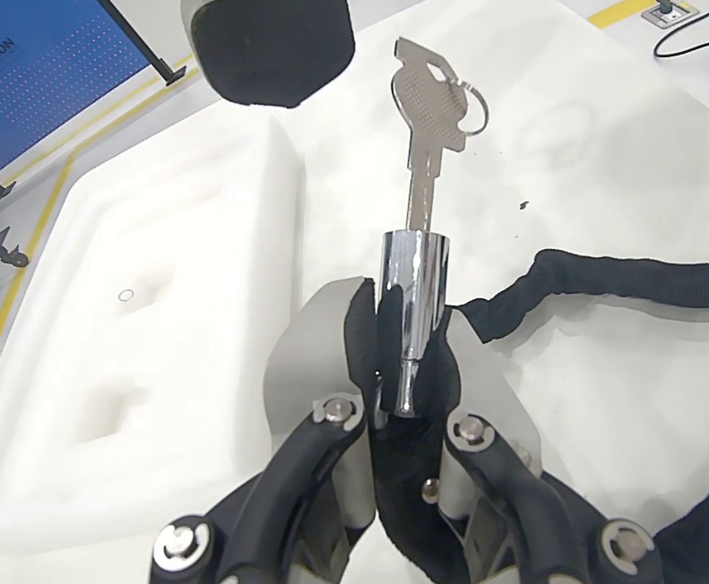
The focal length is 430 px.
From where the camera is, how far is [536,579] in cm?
5.8

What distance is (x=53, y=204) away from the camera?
8.767 feet

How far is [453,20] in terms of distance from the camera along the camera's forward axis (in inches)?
17.36

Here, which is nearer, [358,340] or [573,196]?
[358,340]

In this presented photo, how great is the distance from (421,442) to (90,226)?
0.40 metres

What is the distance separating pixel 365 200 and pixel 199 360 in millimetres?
164

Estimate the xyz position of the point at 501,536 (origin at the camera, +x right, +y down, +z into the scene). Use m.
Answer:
(0.026, 0.044, 0.071)

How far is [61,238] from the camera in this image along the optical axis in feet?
1.67

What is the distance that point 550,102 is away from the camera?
1.003 ft

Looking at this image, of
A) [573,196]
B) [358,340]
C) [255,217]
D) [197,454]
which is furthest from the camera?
[255,217]

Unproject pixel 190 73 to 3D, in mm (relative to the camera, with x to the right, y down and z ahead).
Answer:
(-1022, -1365, 2875)

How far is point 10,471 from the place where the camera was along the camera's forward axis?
258 mm

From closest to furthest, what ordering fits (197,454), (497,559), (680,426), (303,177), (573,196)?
(497,559) < (680,426) < (197,454) < (573,196) < (303,177)

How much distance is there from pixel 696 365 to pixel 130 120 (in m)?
3.33

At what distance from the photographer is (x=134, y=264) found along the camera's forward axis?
13.50 inches

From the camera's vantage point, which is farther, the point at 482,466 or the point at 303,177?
the point at 303,177

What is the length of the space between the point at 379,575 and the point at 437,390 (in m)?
0.11

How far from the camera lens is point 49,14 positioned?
259.9 centimetres

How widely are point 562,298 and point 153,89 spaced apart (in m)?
3.38

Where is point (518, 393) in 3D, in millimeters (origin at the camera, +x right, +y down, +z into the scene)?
(77, 47, 191)

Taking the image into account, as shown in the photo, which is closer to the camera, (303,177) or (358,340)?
(358,340)

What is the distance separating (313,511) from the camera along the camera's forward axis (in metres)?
0.08
